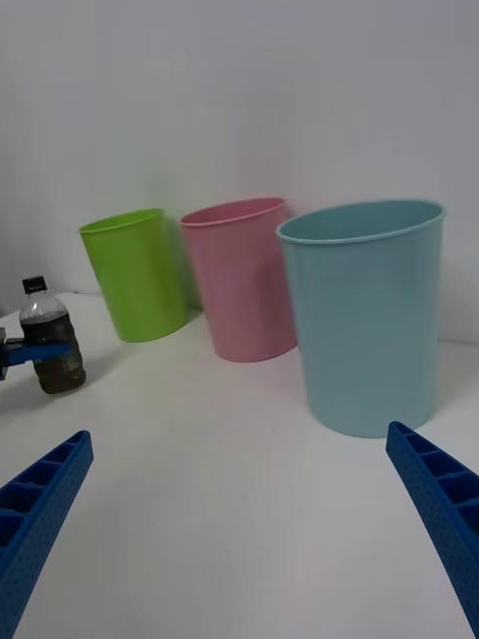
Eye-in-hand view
what depth is the pink bin at 242,280 at
Measure in inches. Number only. 21.0
what depth is the PET bottle at 48,341 at
Measure in inches. Number only. 22.9
what depth is the light blue bin at 368,311 at
Measure in inches. Number only. 13.8
what depth is the spot at 405,321 at
Measure in inches. Number only. 13.9
what depth is the lime green bin at 136,274 at
Measure in inches. Number only. 26.8
what depth is the spot at 286,495 at
Measure in inches. Number only. 14.9
